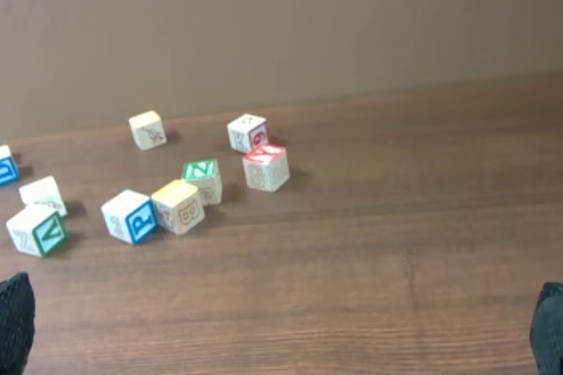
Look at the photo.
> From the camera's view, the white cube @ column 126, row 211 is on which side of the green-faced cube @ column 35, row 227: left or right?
right
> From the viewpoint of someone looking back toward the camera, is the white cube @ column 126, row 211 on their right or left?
right
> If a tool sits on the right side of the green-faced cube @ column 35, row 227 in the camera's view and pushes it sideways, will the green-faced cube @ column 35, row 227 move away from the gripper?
yes
